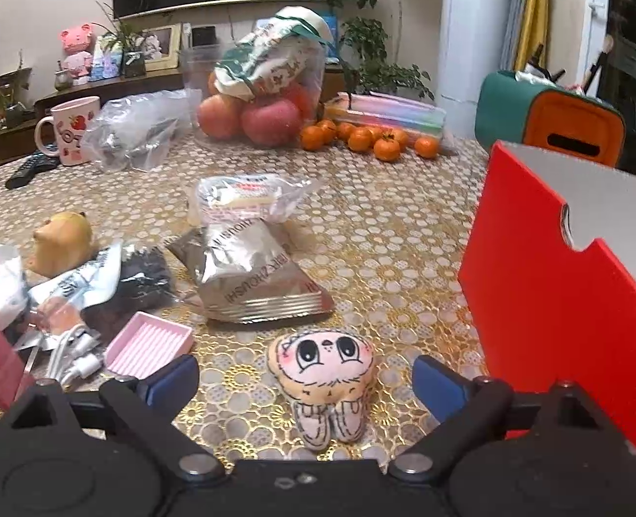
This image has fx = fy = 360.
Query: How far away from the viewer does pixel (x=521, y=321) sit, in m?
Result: Approx. 0.168 meters.
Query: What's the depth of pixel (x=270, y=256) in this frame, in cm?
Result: Approx. 22.2 centimeters.
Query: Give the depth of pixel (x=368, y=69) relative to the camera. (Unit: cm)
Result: Approx. 150.1 centimeters.
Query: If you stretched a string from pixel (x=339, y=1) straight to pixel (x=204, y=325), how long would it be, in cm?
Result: Approx. 176.0 centimeters.
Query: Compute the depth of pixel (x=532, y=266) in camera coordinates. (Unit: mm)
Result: Approx. 161 millimeters.
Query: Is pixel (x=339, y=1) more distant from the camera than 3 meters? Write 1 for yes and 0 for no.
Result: 0
